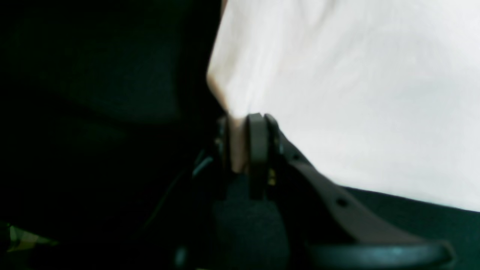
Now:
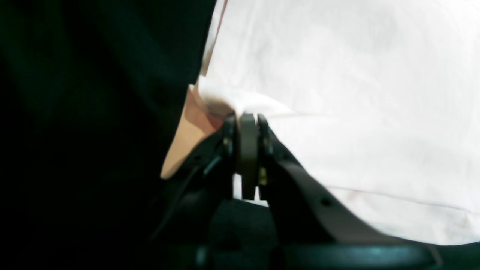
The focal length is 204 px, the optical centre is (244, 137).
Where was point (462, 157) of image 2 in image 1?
out of view
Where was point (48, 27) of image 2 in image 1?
out of view
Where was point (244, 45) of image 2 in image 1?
out of view
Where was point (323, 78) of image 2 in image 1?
out of view
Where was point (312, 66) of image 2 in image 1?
out of view
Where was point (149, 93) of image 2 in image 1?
out of view
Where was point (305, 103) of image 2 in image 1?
out of view
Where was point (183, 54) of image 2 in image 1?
out of view
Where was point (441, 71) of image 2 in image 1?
out of view
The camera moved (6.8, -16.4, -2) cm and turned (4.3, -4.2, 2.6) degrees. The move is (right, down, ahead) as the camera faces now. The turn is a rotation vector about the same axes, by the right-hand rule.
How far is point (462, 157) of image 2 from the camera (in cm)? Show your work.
In image 1: out of view, so can't triangulate
Estimated depth ≈ 17.2 cm
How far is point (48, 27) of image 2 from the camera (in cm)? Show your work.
In image 1: out of view, so can't triangulate
Estimated depth ≈ 15.6 cm
